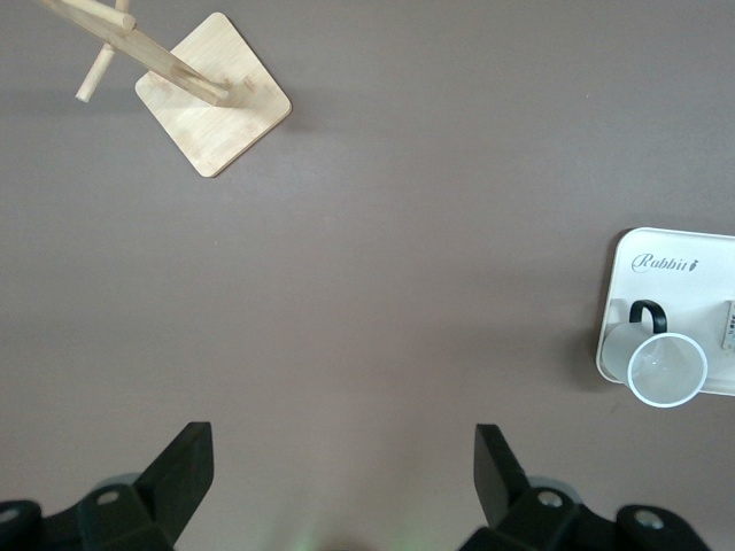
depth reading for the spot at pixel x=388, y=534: 693 millimeters
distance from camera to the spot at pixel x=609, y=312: 622 millimeters
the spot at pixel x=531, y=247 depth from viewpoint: 618 millimeters
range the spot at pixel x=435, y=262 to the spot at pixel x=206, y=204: 336 millimeters
